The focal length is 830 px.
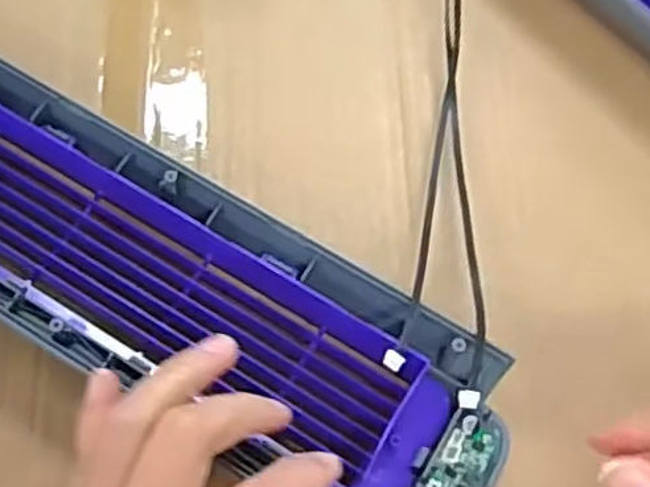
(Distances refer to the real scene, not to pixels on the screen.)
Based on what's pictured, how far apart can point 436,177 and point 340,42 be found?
3.30 inches

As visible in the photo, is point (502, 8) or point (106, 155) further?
point (502, 8)

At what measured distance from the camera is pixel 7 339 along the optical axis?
290 mm

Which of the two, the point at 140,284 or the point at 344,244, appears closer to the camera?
the point at 140,284

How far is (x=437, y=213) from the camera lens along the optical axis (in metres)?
0.341

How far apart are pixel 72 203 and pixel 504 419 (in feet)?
0.586

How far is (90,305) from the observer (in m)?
0.293

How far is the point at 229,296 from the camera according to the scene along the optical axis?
303 millimetres

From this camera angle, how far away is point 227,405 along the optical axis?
240mm

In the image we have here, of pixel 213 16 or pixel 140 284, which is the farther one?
pixel 213 16

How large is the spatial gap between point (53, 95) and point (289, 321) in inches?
4.87

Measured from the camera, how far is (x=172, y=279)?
30.2 cm

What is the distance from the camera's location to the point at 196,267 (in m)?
0.305

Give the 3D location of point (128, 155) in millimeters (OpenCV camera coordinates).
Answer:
(-74, -33, 306)

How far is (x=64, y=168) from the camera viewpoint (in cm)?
31.1

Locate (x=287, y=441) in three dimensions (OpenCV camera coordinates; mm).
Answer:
(-13, 67, 276)

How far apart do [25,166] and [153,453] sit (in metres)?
0.143

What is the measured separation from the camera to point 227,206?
30.3 centimetres

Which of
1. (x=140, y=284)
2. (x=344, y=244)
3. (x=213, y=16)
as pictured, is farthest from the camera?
(x=213, y=16)

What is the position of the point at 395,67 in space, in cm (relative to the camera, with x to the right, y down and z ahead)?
(2.9, -7.6, 37.6)

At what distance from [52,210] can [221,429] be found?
0.123 m

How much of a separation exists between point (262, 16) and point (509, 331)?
0.176 m

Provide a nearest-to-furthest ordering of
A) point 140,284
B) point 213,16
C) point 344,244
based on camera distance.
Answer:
point 140,284, point 344,244, point 213,16
